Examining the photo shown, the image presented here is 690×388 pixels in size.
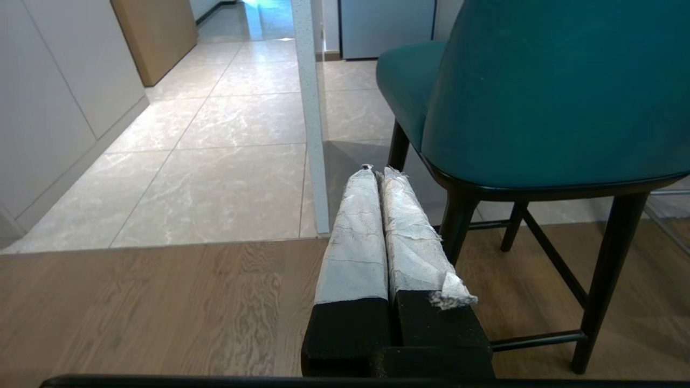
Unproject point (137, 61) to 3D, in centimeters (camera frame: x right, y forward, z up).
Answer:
(-125.8, 209.0, 83.3)

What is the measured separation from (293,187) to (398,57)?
0.777m

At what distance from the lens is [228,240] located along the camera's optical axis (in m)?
1.108

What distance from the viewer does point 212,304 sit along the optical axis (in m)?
0.931

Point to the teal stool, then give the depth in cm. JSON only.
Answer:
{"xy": [539, 91], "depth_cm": 30.9}

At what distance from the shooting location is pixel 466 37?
0.313 metres

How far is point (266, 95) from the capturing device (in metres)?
2.012

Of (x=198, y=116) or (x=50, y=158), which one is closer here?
(x=50, y=158)

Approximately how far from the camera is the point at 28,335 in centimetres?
88.1

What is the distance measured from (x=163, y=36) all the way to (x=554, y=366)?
8.973 ft

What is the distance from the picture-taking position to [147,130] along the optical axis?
1715 millimetres

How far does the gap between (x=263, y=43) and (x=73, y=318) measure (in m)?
2.501

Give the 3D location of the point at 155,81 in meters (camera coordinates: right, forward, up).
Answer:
(-1.215, 2.211, 0.749)

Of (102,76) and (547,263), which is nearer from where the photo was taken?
(547,263)

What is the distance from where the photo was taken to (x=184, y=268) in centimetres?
102.8

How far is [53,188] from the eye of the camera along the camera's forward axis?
4.233 feet

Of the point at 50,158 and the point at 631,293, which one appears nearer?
the point at 631,293

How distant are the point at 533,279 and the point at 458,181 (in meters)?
0.713
